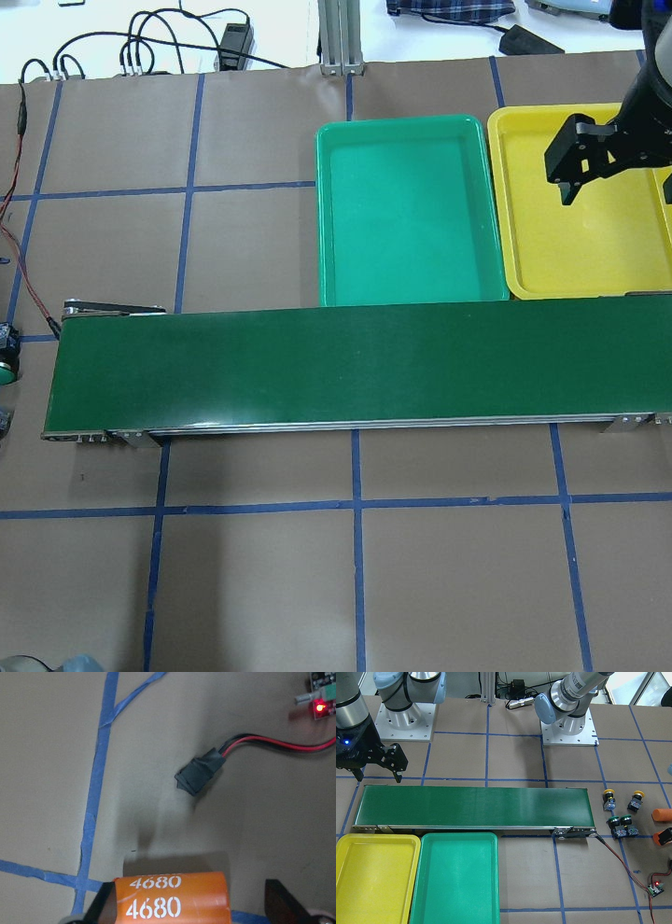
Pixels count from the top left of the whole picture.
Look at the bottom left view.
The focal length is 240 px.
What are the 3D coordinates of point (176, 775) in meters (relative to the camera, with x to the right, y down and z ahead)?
(0.005, -0.017, 0.175)

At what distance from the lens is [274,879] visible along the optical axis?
0.462ft

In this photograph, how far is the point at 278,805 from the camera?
0.18 meters

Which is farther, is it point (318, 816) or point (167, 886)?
point (318, 816)

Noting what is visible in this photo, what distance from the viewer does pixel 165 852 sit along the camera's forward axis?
0.640 feet

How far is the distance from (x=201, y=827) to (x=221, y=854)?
0.087 ft

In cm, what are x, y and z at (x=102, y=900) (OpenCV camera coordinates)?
(-3.4, 5.2, 12.4)

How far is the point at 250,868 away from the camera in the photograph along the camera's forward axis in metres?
0.19

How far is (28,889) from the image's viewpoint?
0.21 meters

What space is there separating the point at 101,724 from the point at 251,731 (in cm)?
11.6

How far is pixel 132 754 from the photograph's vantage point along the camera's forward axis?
19.2cm

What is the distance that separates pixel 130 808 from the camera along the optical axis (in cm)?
19.5

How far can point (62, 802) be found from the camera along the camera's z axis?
0.20 m

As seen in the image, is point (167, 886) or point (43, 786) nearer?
point (167, 886)

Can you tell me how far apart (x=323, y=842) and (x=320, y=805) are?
1.11 inches

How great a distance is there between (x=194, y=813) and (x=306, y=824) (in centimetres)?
8.5
